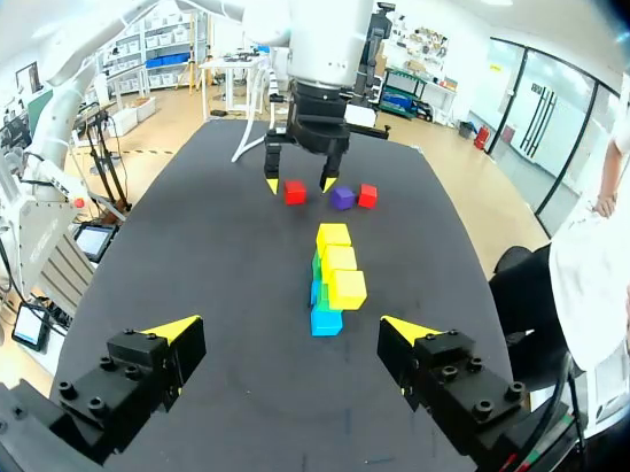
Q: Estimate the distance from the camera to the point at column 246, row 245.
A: Its depth is about 349 millimetres.
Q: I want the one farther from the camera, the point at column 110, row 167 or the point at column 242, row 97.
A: The point at column 242, row 97 is the more distant one.
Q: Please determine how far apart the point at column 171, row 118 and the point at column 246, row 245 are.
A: Approximately 2909 millimetres.
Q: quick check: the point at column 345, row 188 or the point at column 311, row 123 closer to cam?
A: The point at column 311, row 123 sits closer.
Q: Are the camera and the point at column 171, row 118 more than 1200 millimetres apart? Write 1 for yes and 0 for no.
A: 1
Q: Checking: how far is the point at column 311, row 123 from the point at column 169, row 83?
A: About 4470 millimetres.
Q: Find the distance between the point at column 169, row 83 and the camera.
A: Its depth is about 3029 millimetres.
